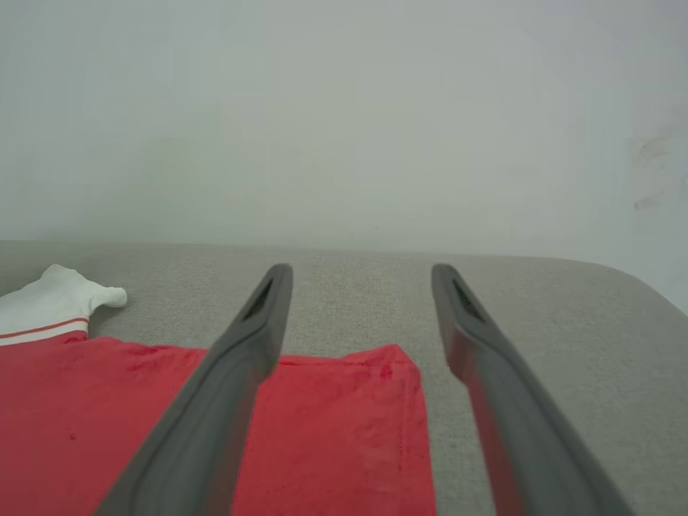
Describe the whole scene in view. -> A piece of red fabric lies on a grey surface, with a white piece of fabric bearing a red stripe at the left. Two dark grey gripper fingers reach in from the bottom, and a plain pale wall fills the background.
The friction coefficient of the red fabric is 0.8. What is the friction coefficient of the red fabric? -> The red fabric's friction coefficient is 0.8.
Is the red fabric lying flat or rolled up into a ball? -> The red fabric is lying mostly flat.
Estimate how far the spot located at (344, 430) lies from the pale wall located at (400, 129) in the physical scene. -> The pale wall located at (400, 129) and the spot located at (344, 430) sit about 437 millimeters from each other.
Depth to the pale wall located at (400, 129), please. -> The distance from the camera to the pale wall located at (400, 129) is 526 millimeters.
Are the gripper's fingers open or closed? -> The gripper is open, with a clear gap between its two fingers.
